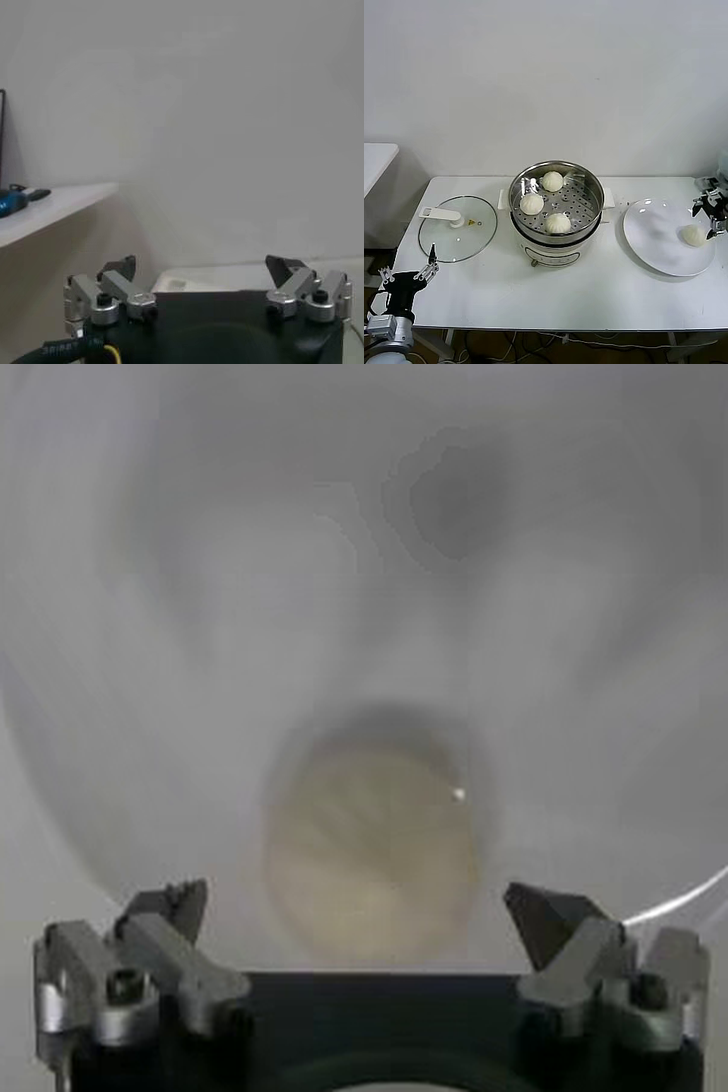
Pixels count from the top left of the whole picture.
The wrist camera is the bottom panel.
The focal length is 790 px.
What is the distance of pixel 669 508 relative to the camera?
298 millimetres

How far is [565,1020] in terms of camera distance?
0.497ft

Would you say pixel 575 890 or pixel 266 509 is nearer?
pixel 266 509

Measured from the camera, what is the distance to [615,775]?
31.6 centimetres

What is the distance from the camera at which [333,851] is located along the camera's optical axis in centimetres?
31.0

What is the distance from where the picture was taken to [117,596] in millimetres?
284

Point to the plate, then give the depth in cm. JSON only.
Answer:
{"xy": [556, 579], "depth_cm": 30.2}

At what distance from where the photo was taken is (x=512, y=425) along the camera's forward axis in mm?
289

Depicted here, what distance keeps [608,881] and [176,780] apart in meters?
0.18

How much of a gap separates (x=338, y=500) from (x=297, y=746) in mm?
94

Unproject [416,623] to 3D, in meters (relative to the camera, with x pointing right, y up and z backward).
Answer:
(0.019, 0.040, -0.301)

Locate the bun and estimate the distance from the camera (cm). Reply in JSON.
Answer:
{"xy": [377, 851], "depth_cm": 31.1}

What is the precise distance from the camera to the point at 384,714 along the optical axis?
305mm

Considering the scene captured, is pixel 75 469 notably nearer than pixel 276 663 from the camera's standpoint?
Yes

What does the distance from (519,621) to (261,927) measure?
156mm

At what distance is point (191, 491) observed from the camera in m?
0.28

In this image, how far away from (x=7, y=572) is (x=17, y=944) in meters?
0.15

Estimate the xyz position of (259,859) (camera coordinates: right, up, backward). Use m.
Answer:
(-0.042, -0.051, -0.309)
